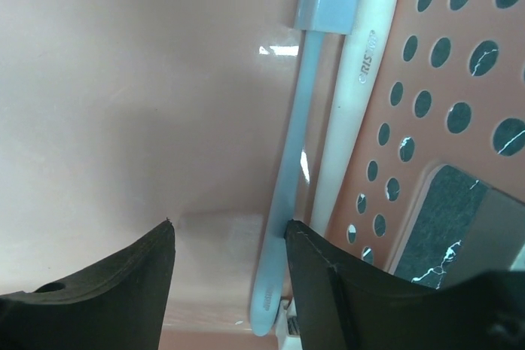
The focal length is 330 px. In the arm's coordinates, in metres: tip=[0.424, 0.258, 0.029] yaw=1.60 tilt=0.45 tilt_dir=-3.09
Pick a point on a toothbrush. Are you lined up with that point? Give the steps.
Toothbrush: pixel (315, 20)
Going straight down, the gripper lands at: (218, 216)
Error right in the picture: about 0.036 m
Error up in the picture: about 0.083 m
Picture right, in the arm's axes = (cos(yaw), sin(yaw)) = (cos(1.60), sin(1.60)) = (-0.029, 1.000)
Picture up, in the arm's axes = (-sin(yaw), cos(yaw)) = (-1.000, -0.029)
Move = error right * picture right + error up * picture up = 0.036 * (-0.029, 1.000) + 0.083 * (-1.000, -0.029) = (-0.084, 0.034) m
Goal = tip + move = (0.424, 0.258) + (-0.084, 0.034) = (0.340, 0.292) m
Distance to move = sqrt((-0.084)^2 + 0.034^2) = 0.091 m
Lined up (within 0.02 m)? 0.091 >= 0.02, so no
